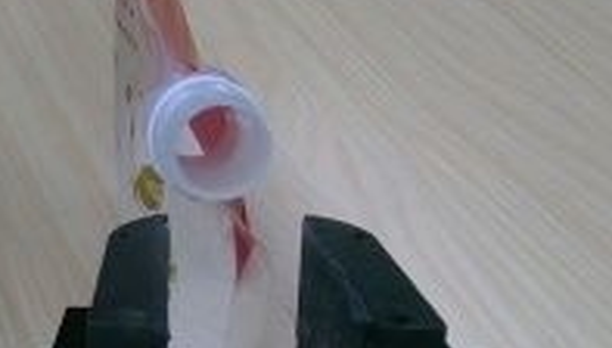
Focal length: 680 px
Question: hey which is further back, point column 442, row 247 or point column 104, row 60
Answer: Point column 104, row 60.

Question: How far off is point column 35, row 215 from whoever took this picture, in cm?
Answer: 31.7 centimetres.

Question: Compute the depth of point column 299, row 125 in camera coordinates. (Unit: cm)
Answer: 37.1 centimetres.

